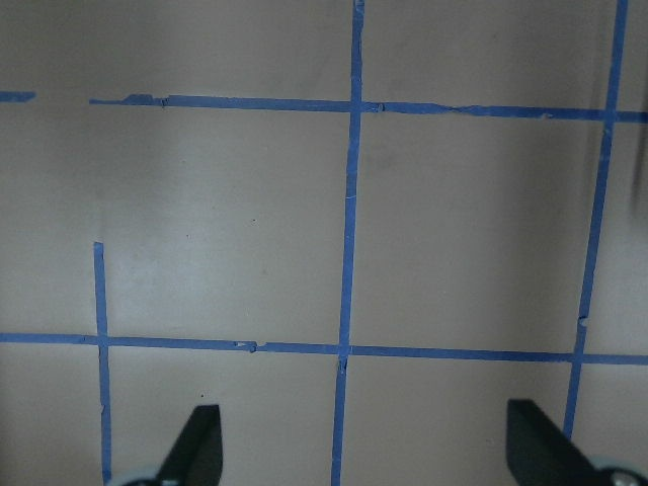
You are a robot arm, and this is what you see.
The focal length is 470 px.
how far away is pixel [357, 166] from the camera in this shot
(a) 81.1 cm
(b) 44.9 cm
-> b
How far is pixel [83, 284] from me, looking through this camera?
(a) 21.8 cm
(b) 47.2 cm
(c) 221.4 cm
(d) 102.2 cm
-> b
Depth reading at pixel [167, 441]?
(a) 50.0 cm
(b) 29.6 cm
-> a
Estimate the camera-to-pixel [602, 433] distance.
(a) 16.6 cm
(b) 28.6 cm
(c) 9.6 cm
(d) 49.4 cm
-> d
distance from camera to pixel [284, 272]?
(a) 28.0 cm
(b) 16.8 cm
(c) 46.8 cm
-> c
